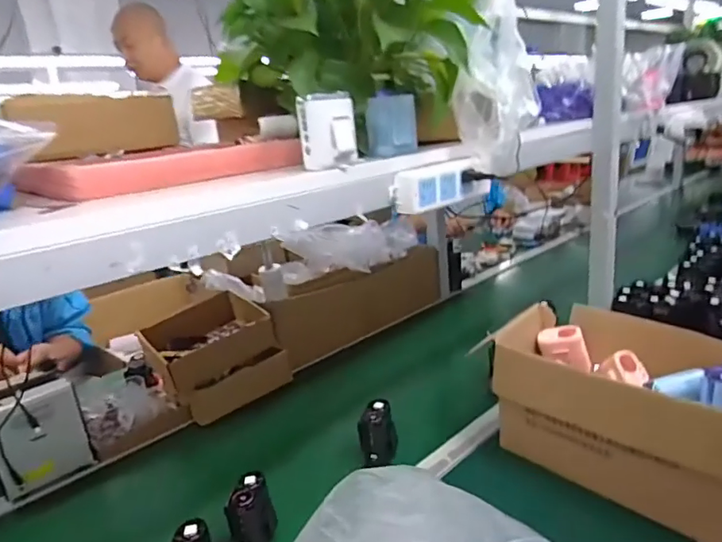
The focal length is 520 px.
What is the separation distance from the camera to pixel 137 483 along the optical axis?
86.1 cm

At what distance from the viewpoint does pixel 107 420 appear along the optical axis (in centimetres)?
90.8

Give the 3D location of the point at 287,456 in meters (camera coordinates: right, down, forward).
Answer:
(-0.131, 0.329, 0.919)

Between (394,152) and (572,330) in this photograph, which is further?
(572,330)

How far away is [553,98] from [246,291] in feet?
2.421

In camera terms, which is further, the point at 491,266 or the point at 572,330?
the point at 491,266

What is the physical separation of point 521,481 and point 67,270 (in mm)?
651

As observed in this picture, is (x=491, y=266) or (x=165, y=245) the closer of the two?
(x=165, y=245)

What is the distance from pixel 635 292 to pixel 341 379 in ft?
2.173

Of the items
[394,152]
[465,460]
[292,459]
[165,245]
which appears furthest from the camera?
[292,459]

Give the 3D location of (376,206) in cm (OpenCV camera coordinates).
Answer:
(2.0, -8.1, 64.6)

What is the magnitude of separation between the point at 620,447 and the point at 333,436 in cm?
50.9

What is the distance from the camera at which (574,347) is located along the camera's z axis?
0.810 meters

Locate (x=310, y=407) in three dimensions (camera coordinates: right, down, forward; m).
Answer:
(-0.101, 0.275, 1.045)

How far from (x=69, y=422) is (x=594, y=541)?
0.759m

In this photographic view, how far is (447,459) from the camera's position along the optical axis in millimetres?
761

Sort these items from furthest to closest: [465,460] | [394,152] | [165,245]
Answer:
1. [465,460]
2. [394,152]
3. [165,245]

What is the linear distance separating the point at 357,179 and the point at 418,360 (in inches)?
27.88

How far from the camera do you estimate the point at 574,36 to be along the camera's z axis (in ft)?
4.076

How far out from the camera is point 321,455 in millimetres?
929

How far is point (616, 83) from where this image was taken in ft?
3.159

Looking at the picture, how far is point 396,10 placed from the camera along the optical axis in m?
0.721

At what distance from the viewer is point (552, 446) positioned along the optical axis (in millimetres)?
716
